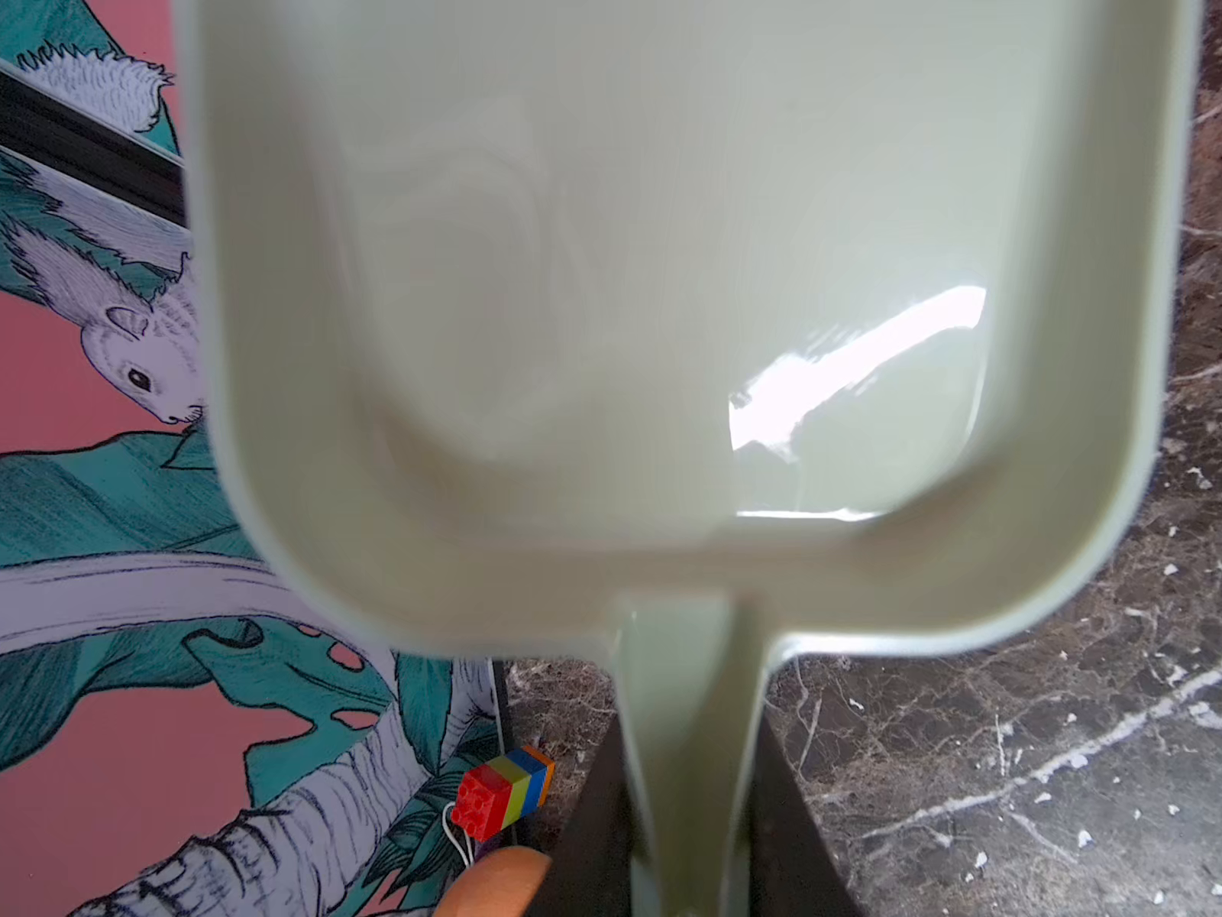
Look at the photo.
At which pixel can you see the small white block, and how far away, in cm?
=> I can't answer that: there isn't a small white block in the photo.
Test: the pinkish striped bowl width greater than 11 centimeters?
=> I can't tell, because I don't see any pinkish striped bowl.
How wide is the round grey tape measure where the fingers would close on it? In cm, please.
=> I don't see a round grey tape measure.
